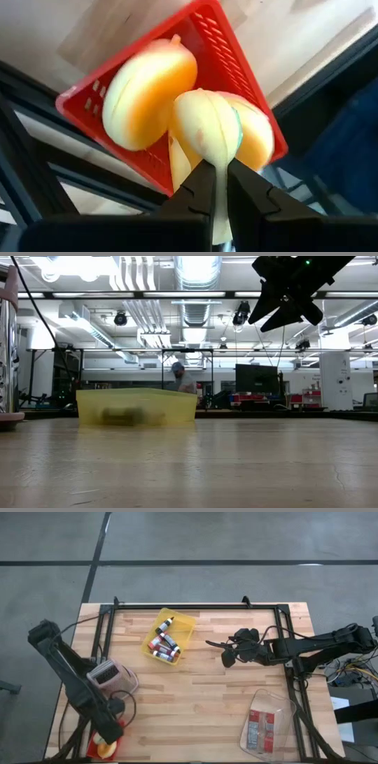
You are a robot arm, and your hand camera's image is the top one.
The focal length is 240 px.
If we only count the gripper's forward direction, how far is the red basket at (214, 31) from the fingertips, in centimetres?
6.9 centimetres
